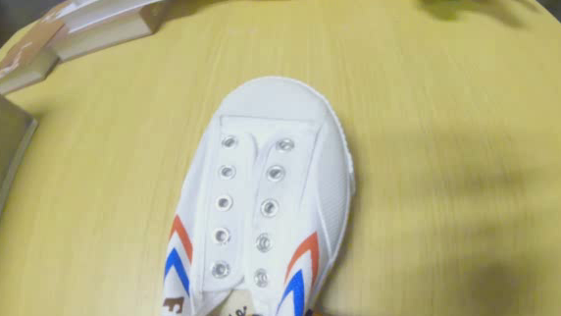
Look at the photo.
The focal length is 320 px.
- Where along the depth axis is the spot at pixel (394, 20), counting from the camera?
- From the lens, the spot at pixel (394, 20) is about 29.0 cm away.
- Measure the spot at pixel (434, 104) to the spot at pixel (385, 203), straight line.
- The spot at pixel (434, 104) and the spot at pixel (385, 203) are 10.5 cm apart.
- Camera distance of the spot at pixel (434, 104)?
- The camera is separated from the spot at pixel (434, 104) by 22.9 cm.
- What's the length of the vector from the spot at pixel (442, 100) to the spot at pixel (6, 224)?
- distance from the spot at pixel (442, 100) to the spot at pixel (6, 224) is roughly 44.5 cm
